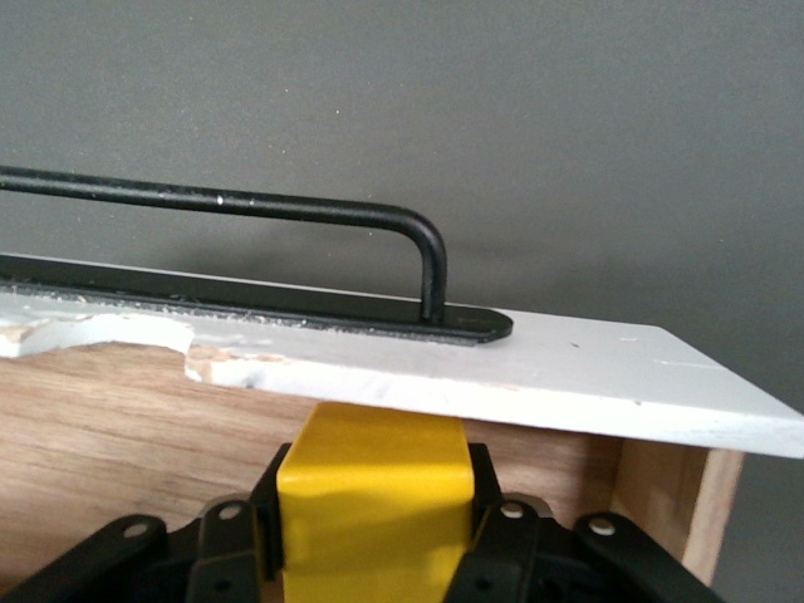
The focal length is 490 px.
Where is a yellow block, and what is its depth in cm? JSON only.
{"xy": [374, 483], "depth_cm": 11.9}
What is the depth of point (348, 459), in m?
0.12
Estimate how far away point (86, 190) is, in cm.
14.1
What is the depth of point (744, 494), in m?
0.31
